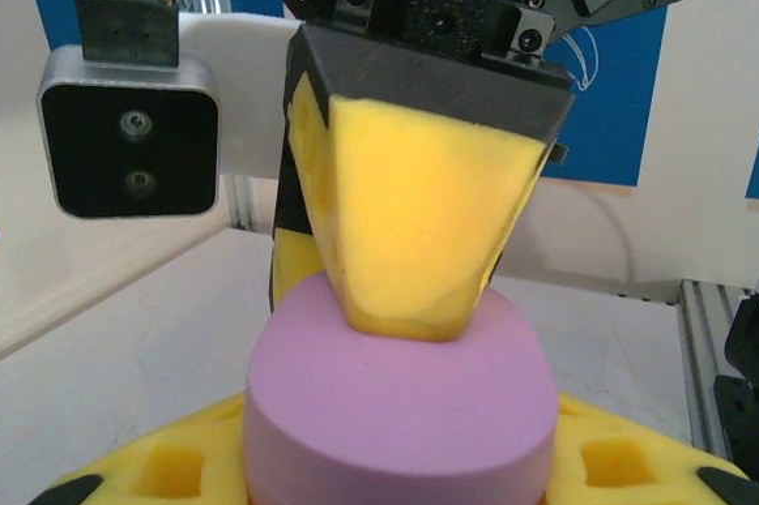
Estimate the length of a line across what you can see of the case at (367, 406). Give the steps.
Actual span ≈ 3.7 cm
Endpoints: (244, 406), (557, 406)
Span in the image = 557 − 244 = 313 px
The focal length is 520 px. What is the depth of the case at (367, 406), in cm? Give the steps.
Depth = focal length × actual span / span in the image = 520 × 3.7 / 313 = 6.1 cm
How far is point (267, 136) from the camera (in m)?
0.154
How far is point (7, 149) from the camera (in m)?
0.573
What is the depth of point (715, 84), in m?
0.597
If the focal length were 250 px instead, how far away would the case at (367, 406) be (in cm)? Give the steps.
Depth = focal length × actual span / span in the image = 250 × 3.7 / 313 = 3.0 cm
